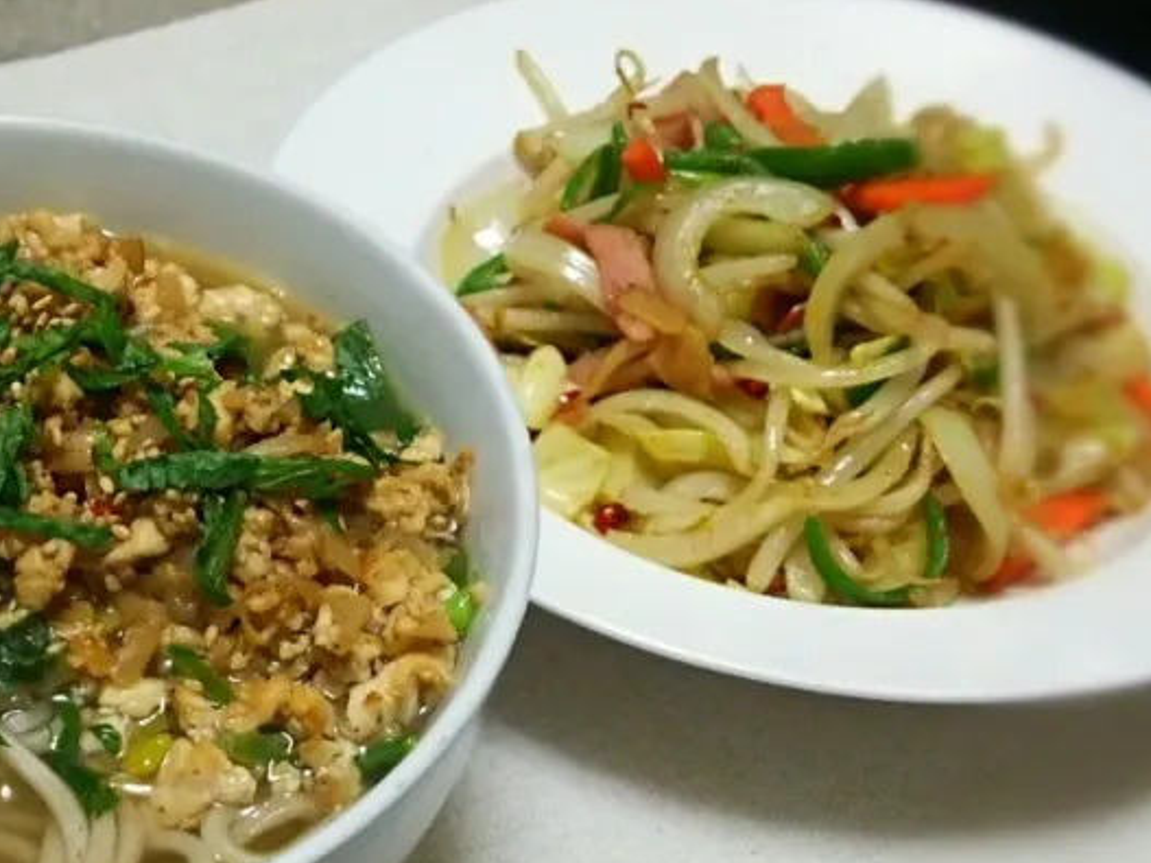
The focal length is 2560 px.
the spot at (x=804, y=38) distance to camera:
60 centimetres.
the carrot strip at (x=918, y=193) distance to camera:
54 centimetres.
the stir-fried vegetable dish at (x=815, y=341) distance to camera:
53 centimetres.
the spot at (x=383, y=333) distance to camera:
44 centimetres.
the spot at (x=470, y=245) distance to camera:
55 centimetres.
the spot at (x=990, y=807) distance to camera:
45 centimetres.
